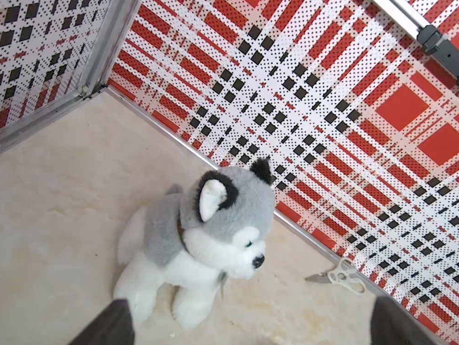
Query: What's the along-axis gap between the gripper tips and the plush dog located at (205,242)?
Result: ~18.5 cm
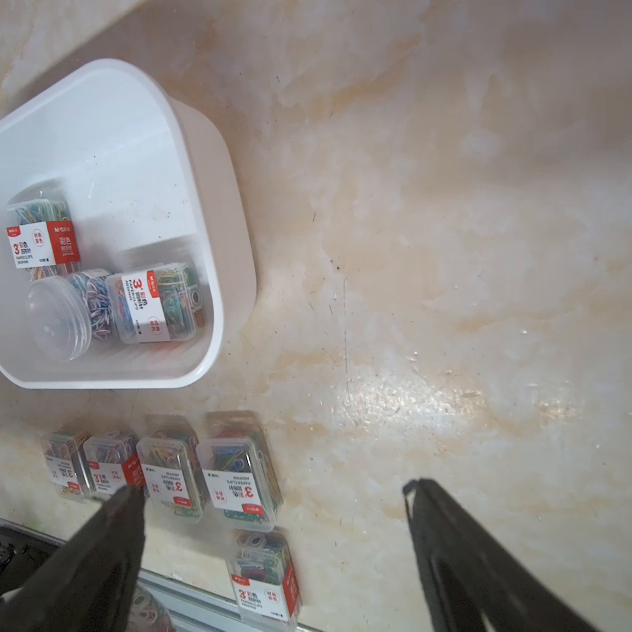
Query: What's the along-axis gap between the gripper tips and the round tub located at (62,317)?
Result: ~16.3 cm
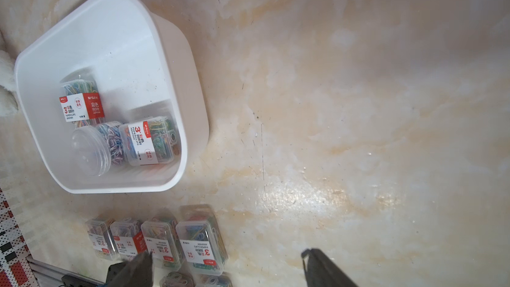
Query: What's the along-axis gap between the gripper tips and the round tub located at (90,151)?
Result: ~15.9 cm
